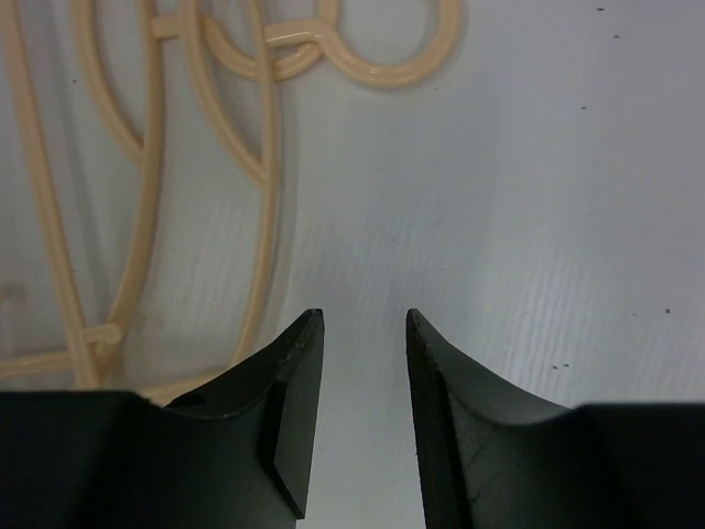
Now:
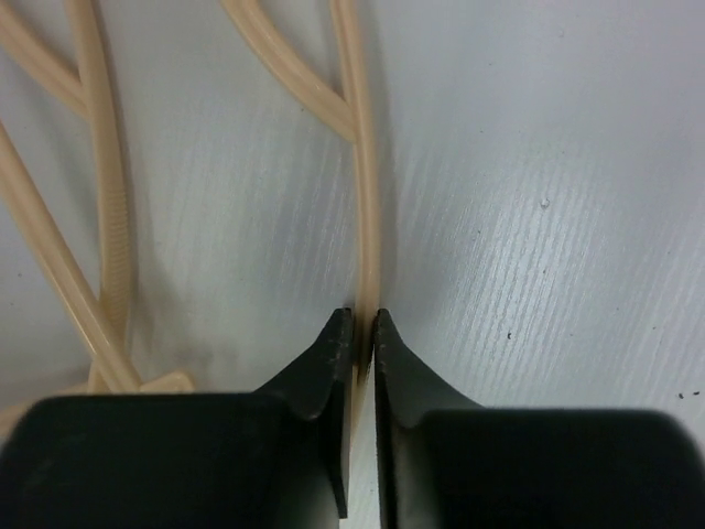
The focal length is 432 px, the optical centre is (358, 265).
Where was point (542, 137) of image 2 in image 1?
[431, 176]
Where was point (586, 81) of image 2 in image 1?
[457, 141]
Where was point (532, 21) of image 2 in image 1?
[419, 106]
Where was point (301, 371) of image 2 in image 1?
on the gripper
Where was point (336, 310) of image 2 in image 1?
on the gripper
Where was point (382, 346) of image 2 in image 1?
on the gripper
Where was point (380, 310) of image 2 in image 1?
on the gripper
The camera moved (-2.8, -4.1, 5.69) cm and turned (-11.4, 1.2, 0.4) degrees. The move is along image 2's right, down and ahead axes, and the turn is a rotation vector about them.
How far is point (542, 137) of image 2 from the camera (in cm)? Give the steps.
Match in image 1: (431, 176)
Lens distortion: small
Corrected for the turn = (431, 176) rotated by (11.4, -1.2, -0.4) degrees = (425, 81)
Disparity in x = 425 − 542 = -117 px
Pixels from centre = 425 − 358 = 67 px
Depth = (focal length × move right − pixels from centre × move ahead) ÷ disparity = (432 × (-2.8) − 67 × 5.69) ÷ (-117) = (-1209.6 − 381.23) ÷ (-117) = -1590.83 ÷ (-117) = 13.6 cm
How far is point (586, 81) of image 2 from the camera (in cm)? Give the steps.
Match in image 1: (457, 141)
Lens distortion: small
Corrected for the turn = (457, 141) rotated by (11.4, -1.2, -0.4) degrees = (454, 41)
Disparity in x = 454 − 586 = -132 px
Pixels from centre = 454 − 358 = 96 px
Depth = (focal length × move right − pixels from centre × move ahead) ÷ disparity = (432 × (-2.8) − 96 × 5.69) ÷ (-132) = (-1209.6 − 546.24) ÷ (-132) = -1755.84 ÷ (-132) = 13.3 cm
